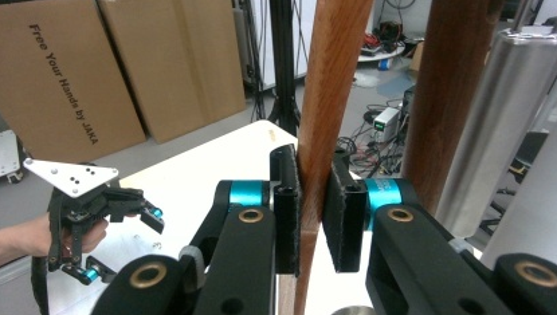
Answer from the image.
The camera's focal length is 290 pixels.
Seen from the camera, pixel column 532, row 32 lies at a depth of 0.099 meters.
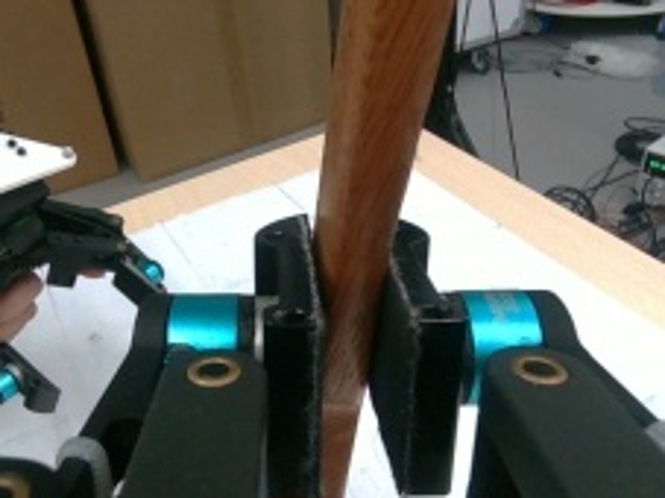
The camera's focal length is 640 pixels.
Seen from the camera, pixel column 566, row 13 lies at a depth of 2.787 meters.
